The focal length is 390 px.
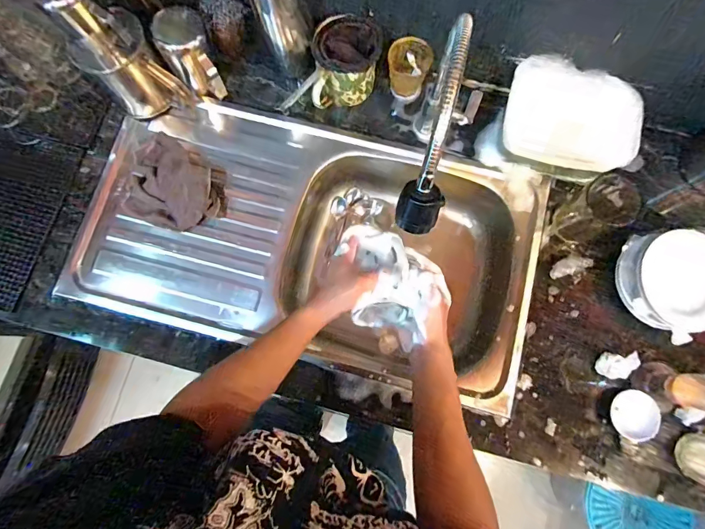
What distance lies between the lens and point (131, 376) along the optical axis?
145.0cm

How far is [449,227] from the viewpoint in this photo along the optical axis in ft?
2.554

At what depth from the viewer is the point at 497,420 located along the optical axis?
0.601 meters

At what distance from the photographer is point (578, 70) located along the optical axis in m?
0.610

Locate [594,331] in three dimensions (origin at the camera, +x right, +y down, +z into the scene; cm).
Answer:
(38.1, 10.6, 62.0)

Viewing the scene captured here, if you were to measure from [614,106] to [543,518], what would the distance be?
4.907 feet

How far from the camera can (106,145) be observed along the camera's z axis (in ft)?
2.362

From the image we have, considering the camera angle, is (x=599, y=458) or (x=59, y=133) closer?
(x=599, y=458)

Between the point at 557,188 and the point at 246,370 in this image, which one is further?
the point at 557,188

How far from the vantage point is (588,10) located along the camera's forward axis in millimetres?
566

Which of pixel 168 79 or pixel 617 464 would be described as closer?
pixel 617 464

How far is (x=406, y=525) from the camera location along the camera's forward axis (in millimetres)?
389

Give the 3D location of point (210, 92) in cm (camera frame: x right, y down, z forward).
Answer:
(-25.5, -30.8, 70.6)

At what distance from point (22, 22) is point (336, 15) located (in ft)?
1.496

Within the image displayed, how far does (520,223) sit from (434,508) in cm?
44.6

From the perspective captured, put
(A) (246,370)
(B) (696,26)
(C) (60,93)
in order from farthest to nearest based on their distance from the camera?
1. (C) (60,93)
2. (B) (696,26)
3. (A) (246,370)

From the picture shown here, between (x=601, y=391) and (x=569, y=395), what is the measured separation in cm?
4.7

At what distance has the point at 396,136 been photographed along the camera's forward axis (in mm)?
705

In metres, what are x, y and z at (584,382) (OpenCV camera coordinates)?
(0.358, 0.182, 0.608)

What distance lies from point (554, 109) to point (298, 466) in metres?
0.606

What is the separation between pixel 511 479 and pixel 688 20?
5.113ft

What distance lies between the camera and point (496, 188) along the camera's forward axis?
67.1 centimetres

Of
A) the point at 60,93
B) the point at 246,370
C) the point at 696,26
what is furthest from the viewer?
the point at 60,93
